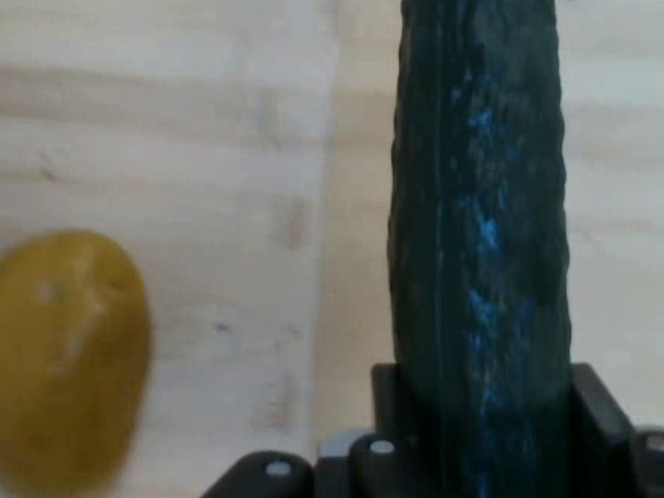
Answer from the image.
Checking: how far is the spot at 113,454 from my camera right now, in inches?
12.2
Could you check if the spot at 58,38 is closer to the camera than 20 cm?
No
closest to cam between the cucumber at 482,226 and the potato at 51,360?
cucumber
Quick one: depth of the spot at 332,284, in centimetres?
35.2
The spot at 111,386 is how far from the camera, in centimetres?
30.5
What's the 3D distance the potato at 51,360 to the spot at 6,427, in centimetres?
2.5
